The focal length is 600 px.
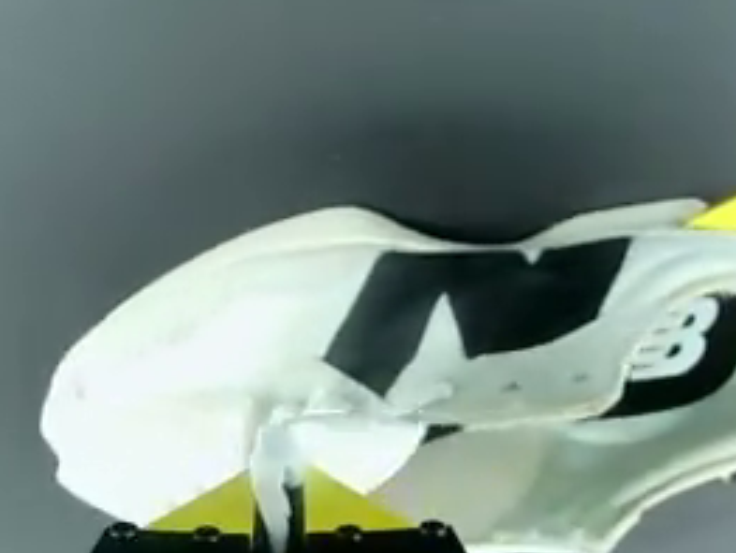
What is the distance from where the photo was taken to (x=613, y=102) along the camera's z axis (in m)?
0.223

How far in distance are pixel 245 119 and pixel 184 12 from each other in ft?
0.163

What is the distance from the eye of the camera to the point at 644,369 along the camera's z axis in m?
0.207

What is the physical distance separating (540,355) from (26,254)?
8.02 inches

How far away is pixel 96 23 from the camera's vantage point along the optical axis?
0.663 feet

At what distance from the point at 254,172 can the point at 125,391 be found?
0.095 meters

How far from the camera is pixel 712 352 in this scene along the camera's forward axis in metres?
0.206

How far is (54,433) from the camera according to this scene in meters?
0.182

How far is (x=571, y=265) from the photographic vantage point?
0.174 m

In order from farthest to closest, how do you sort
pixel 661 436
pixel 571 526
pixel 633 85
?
pixel 633 85 → pixel 661 436 → pixel 571 526

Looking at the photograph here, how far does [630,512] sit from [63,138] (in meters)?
0.250

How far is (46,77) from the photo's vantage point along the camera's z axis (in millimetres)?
205

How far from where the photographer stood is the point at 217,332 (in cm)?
18.0

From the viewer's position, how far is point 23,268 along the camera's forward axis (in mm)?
222

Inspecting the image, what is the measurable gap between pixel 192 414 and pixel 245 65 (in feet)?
0.421

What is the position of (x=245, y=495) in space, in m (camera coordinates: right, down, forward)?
(-0.021, 0.041, 0.102)

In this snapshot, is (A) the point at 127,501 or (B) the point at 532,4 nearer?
(A) the point at 127,501

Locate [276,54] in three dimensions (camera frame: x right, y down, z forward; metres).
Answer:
(-0.033, -0.084, 0.211)

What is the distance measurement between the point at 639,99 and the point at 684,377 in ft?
0.371

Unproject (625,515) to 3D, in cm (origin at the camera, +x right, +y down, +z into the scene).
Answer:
(8.5, 7.7, 16.9)

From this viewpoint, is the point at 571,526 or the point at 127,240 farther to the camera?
the point at 127,240

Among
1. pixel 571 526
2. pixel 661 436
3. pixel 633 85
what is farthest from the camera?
pixel 633 85
